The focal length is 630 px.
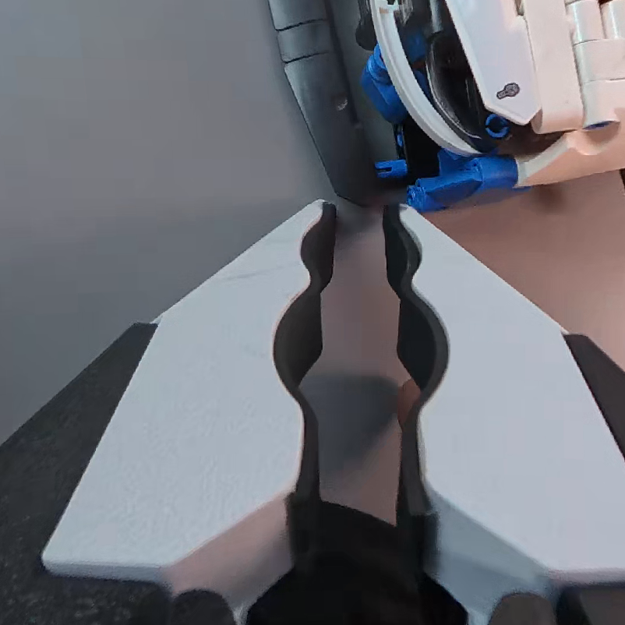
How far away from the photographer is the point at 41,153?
147 millimetres

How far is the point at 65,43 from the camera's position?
5.82 inches

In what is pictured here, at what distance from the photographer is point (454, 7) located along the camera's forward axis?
0.114 meters

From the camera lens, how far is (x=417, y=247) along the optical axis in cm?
11.3
